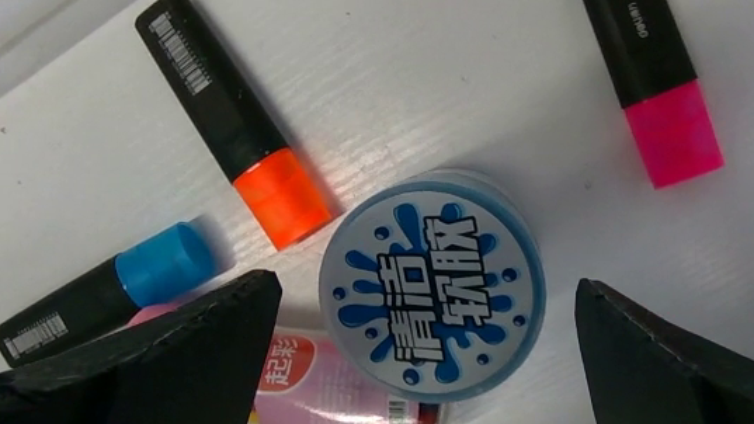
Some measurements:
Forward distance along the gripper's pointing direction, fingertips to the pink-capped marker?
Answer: approx. 88 mm
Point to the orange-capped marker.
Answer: column 236, row 124
